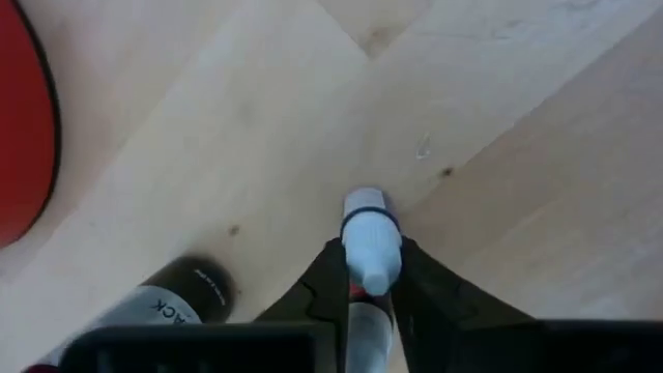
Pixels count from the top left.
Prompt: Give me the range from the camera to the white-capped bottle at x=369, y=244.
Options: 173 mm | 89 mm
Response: 89 mm

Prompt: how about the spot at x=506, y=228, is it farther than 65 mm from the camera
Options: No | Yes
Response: Yes

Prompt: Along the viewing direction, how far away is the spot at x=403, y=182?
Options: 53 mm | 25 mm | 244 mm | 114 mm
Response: 114 mm

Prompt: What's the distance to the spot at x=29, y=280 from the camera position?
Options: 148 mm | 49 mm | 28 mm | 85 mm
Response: 148 mm

